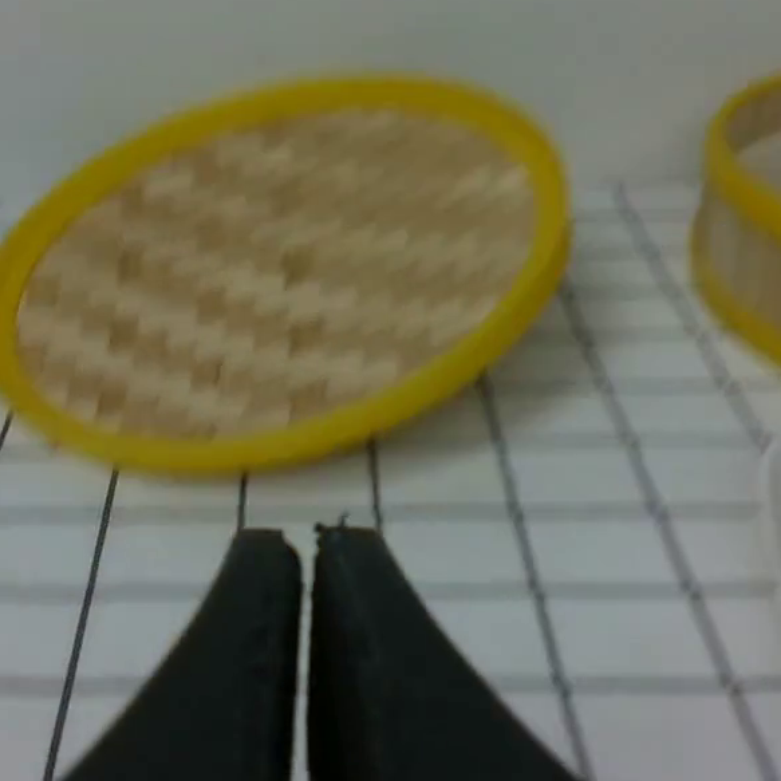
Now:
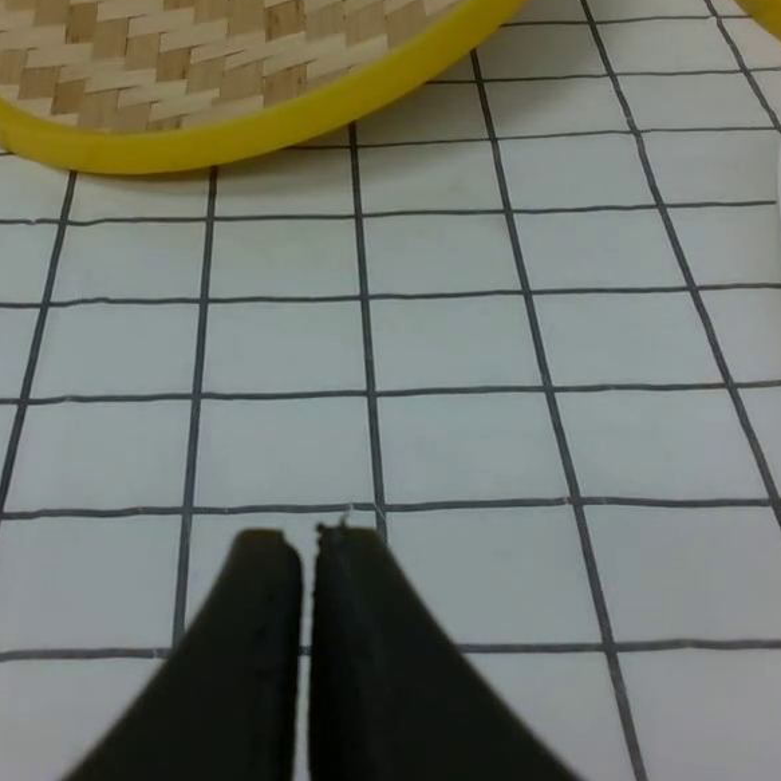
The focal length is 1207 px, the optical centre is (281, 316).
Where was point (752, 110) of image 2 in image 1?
[738, 419]
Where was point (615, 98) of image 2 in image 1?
[610, 409]
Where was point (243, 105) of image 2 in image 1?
[270, 416]
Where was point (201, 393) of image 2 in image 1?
hidden
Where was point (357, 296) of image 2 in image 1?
hidden
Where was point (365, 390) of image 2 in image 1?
hidden
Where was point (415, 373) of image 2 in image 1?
hidden
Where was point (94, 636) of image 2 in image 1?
out of view
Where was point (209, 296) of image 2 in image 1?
hidden
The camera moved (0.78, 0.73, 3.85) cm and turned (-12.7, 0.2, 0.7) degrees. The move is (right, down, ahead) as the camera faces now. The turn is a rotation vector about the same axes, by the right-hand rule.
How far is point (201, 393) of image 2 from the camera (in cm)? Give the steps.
Same point in image 1: hidden, so can't triangulate
Depth ~ 32.8 cm
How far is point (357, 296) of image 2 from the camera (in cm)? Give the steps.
Same point in image 1: hidden, so can't triangulate
Depth ~ 35.5 cm
